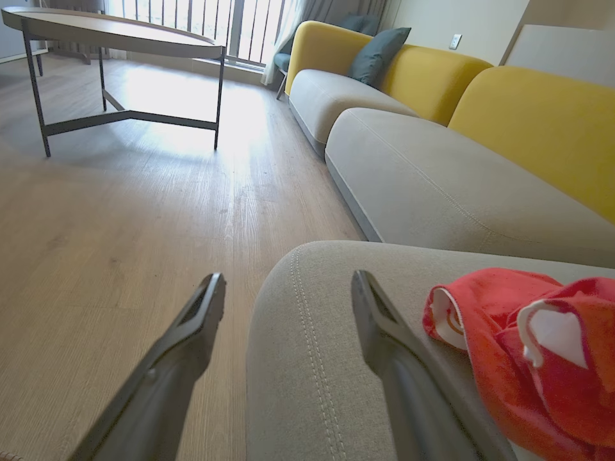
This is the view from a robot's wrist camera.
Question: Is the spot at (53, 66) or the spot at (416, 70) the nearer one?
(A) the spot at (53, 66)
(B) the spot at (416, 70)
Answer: B

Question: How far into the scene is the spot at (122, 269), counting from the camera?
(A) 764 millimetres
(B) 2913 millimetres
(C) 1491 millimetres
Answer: A

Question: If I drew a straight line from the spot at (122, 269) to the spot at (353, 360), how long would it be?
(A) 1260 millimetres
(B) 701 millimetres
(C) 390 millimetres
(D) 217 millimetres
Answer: B

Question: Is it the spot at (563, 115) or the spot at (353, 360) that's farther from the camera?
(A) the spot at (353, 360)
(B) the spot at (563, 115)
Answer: B

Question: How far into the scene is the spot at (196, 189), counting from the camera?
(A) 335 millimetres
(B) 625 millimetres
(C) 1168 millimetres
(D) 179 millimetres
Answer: C

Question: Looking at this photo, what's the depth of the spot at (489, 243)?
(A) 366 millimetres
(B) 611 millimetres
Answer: B

